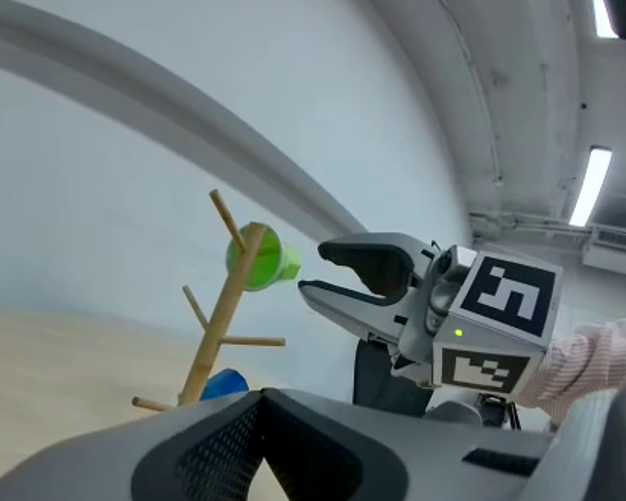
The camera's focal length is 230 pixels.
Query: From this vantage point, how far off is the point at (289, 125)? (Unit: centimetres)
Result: Maybe 78.1 cm.
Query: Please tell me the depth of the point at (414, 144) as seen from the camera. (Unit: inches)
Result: Roughly 62.0 in from the viewpoint.
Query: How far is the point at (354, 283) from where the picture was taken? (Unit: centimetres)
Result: That's 141.3 cm.
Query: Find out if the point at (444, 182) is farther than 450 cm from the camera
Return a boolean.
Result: False
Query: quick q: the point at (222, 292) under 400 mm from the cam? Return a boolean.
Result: True
